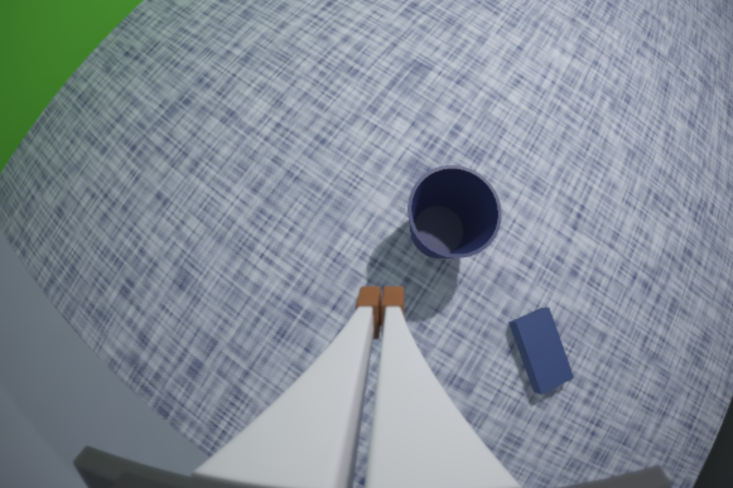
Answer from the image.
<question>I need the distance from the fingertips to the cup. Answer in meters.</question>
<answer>0.268 m</answer>
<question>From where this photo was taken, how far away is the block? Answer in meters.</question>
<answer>0.360 m</answer>
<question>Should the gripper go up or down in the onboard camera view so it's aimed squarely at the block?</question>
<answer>down</answer>
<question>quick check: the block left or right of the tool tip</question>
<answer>right</answer>
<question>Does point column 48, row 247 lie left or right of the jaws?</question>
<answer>left</answer>
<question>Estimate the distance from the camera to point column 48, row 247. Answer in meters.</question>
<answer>0.324 m</answer>
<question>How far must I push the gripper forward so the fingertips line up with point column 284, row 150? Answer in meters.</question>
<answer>0.275 m</answer>
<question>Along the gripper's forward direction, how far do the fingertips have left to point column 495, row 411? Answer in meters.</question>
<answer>0.176 m</answer>
